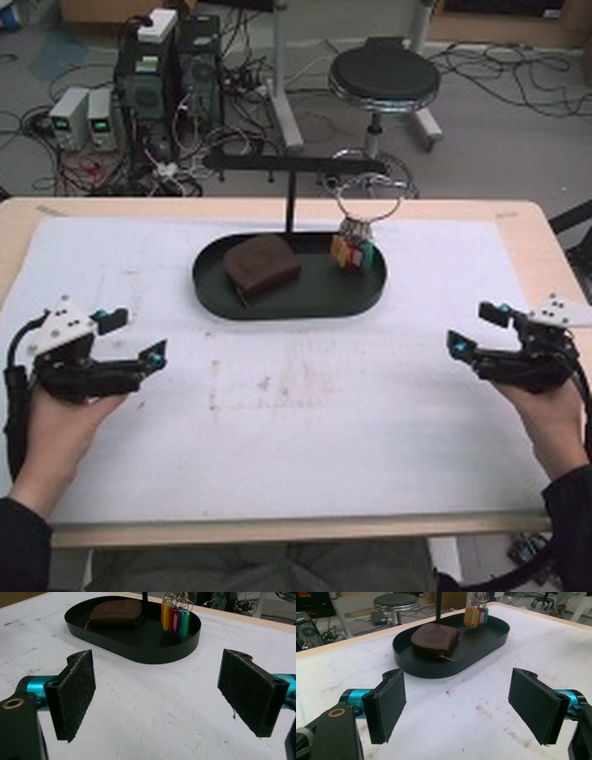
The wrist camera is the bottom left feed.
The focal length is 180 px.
Question: Camera-to-point at (71, 592) range?
A) 26.3 centimeters
B) 87.5 centimeters
C) 39.3 centimeters
D) 58.6 centimeters
Answer: D

Question: Camera-to-key tags located at (174, 617) range?
A) 16.9 centimeters
B) 29.7 centimeters
Answer: B

Question: Camera-to-point at (111, 668) range?
A) 110.3 centimeters
B) 27.7 centimeters
C) 69.6 centimeters
D) 43.9 centimeters
Answer: B

Question: Camera-to-point at (201, 634) range?
A) 23.4 centimeters
B) 33.2 centimeters
Answer: B

Question: Camera-to-point at (93, 608) range?
A) 43.9 centimeters
B) 110.7 centimeters
C) 69.8 centimeters
D) 175.8 centimeters
Answer: A

Question: Camera-to-point at (58, 729) range?
A) 7.8 centimeters
B) 15.5 centimeters
C) 11.0 centimeters
D) 21.8 centimeters
Answer: A

